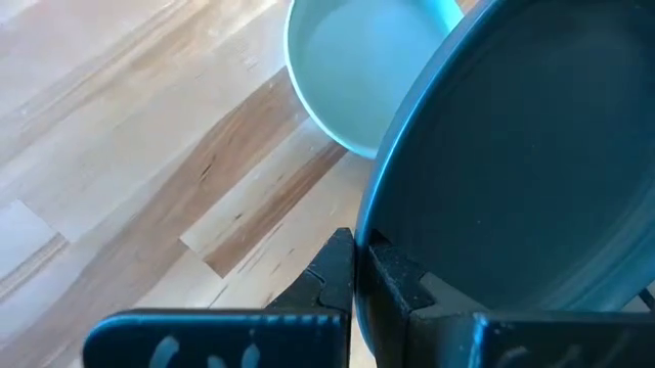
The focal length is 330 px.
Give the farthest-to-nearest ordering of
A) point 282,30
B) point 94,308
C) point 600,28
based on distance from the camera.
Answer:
point 282,30
point 94,308
point 600,28

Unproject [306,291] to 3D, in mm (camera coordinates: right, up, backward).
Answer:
(-4, -20, -64)

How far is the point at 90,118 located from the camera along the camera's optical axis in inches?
8.95

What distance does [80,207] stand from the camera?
222 mm

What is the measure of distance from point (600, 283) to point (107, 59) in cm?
33.6

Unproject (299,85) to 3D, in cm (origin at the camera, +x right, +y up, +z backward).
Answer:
(-2.4, 8.0, -25.9)

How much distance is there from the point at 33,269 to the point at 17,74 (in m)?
0.128

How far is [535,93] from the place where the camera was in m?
0.118

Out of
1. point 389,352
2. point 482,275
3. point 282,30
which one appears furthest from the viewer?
point 282,30

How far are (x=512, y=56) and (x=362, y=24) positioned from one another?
22.1 centimetres

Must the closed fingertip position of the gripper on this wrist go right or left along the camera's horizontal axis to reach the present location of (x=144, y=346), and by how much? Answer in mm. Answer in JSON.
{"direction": "left", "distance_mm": 30}

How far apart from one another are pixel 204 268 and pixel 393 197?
0.604 feet

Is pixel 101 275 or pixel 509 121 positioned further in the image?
pixel 101 275

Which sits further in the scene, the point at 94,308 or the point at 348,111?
the point at 348,111

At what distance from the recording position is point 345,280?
70mm

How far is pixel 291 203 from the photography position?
269 mm

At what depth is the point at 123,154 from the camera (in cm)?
23.2

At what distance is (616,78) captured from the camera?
0.128 m

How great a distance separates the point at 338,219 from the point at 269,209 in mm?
59

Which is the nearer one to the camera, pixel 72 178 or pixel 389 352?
pixel 389 352

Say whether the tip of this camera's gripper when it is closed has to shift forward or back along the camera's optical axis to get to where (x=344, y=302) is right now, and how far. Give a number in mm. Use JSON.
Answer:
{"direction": "back", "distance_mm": 49}

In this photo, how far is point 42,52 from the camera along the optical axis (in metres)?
0.221

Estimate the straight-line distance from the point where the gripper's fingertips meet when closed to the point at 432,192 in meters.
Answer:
0.033

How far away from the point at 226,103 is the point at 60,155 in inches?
4.56

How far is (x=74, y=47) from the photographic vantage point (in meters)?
0.227

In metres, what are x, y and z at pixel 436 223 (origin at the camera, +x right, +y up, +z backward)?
(0.041, -0.014, -0.126)

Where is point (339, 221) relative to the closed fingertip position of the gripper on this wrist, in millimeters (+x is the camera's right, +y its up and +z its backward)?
(-2, -10, -172)
